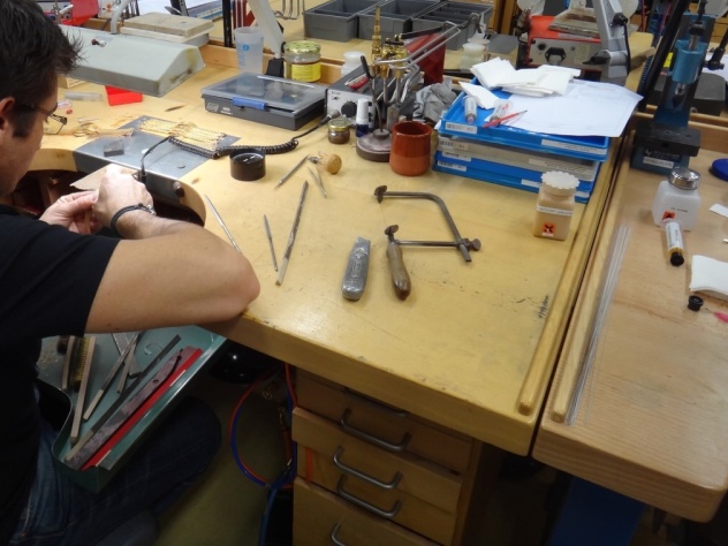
| camera range to the white paper at x=577, y=111 | 4.4ft |
| Euclidean distance the metal tool at x=448, y=219 to the white paper at x=577, y=111 | 1.1ft |
